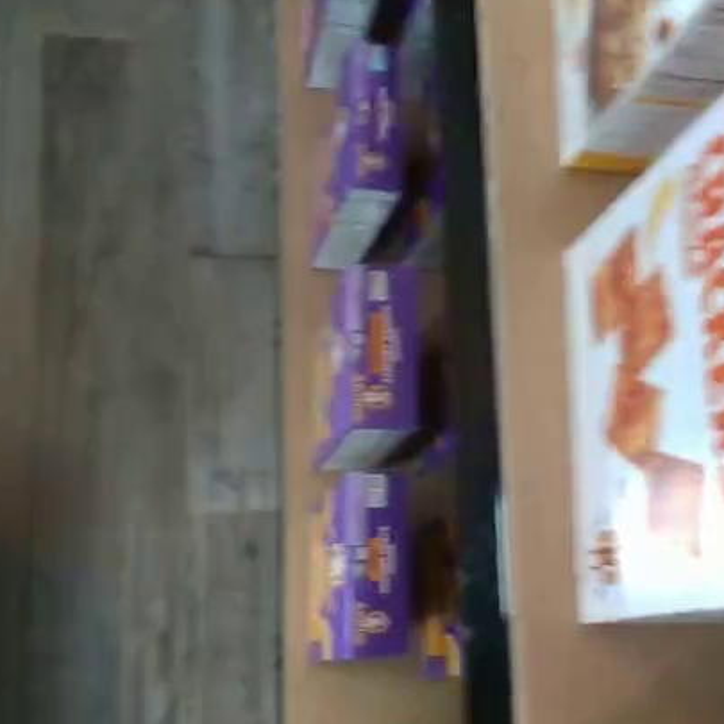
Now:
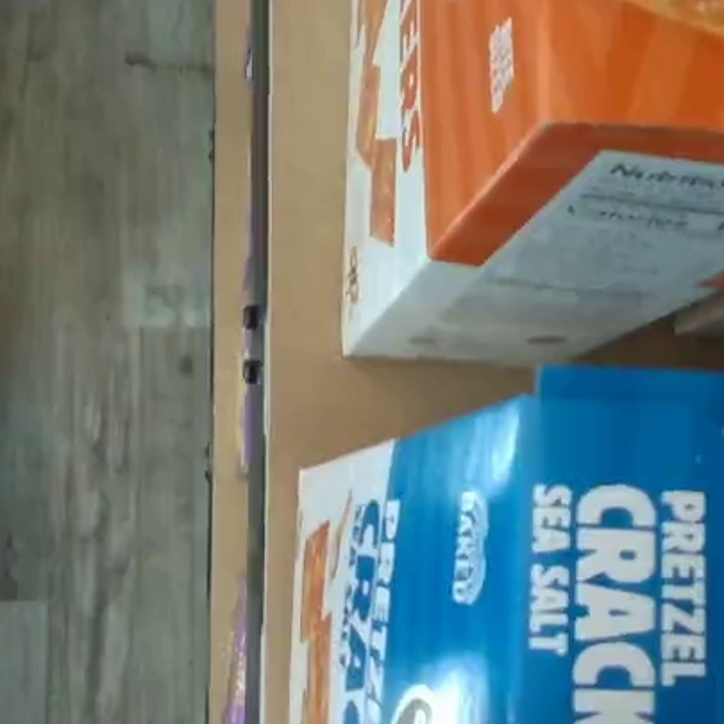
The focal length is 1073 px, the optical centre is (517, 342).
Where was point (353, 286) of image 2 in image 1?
[606, 566]
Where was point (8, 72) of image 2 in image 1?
[78, 269]
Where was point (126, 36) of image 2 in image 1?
[191, 230]
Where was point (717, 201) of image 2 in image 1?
out of view
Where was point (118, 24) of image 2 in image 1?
[184, 220]
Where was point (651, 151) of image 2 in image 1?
out of view
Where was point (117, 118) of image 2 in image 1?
[183, 310]
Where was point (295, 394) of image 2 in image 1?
[546, 666]
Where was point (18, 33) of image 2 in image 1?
[88, 231]
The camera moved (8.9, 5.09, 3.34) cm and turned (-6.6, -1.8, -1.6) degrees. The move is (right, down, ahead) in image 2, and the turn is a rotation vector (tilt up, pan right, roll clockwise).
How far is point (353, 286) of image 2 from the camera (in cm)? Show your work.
In image 1: (606, 566)
Lens distortion: small
Corrected for the turn = (606, 566) rotated by (6.6, 1.8, 1.6) degrees = (634, 443)
Parallax in x = 634 − 353 = 281 px
Pixels from centre = 634 − 517 = 117 px
Depth = (focal length × move right − pixels from centre × move ahead) ÷ parallax = (1073 × 8.9 − 117 × 3.34) ÷ 281 = (9549.7 − 390.78) ÷ 281 = 9158.92 ÷ 281 = 32.6 cm
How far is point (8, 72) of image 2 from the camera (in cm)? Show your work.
In image 1: (78, 269)
Lens distortion: small
Corrected for the turn = (78, 269) rotated by (6.6, 1.8, 1.6) degrees = (115, 133)
Parallax in x = 115 − 8 = 107 px
Pixels from centre = 115 − 517 = -402 px
Depth = (focal length × move right − pixels from centre × move ahead) ÷ parallax = (1073 × 8.9 − (-402) × 3.34) ÷ 107 = (9549.7 − (-1342.68)) ÷ 107 = 10892.38 ÷ 107 = 101.8 cm
